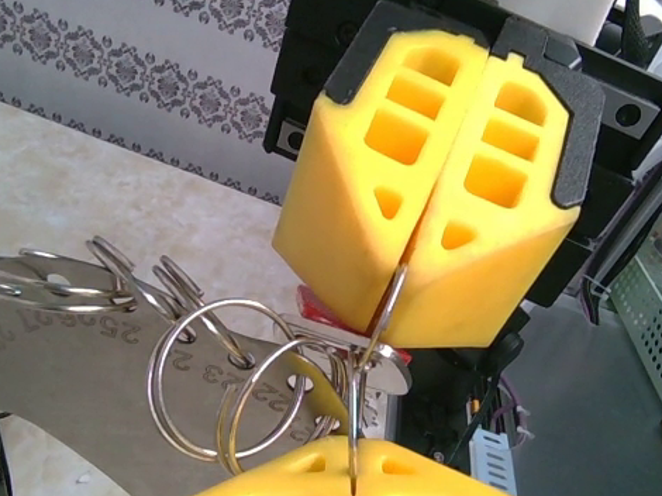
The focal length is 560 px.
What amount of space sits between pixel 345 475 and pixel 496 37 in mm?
106

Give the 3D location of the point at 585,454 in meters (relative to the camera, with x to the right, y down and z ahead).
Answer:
(0.264, 0.214, 0.557)

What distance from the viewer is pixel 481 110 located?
0.342 feet

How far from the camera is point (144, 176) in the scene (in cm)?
70.4

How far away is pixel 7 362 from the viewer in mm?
174

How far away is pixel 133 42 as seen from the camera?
29.32 inches

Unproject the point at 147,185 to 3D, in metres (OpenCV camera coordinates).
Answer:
(-0.226, -0.077, 0.692)

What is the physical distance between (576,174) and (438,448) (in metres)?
0.44

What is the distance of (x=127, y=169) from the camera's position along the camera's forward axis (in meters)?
0.70

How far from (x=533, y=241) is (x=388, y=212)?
0.03 meters

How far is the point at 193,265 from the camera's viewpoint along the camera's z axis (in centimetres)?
60.0

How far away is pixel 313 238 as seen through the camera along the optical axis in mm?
98

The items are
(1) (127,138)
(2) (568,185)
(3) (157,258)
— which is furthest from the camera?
(1) (127,138)

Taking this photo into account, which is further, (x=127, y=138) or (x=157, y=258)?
(x=127, y=138)

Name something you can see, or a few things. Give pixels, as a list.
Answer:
- keyring (357, 407)
- red tag (326, 306)

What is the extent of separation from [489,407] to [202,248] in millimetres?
356

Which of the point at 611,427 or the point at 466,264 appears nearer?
the point at 466,264

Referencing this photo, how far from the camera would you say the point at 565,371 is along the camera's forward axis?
0.66 metres
